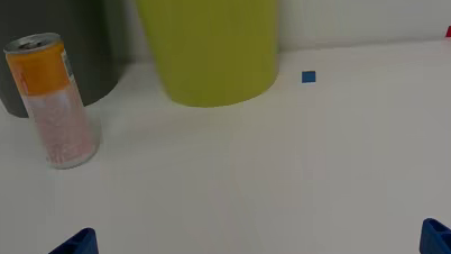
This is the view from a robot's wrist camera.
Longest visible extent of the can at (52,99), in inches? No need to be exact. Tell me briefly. Tip to tip, the can at (52,99) measures about 6 inches.
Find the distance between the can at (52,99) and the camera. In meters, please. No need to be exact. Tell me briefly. The range from the camera to the can at (52,99) is 0.43 meters.
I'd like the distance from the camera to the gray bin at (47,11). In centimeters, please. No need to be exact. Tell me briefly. The z-distance from the camera to the gray bin at (47,11) is 51 centimeters.
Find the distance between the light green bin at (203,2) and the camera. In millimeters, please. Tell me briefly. The estimated depth of the light green bin at (203,2) from the camera is 480 millimeters.
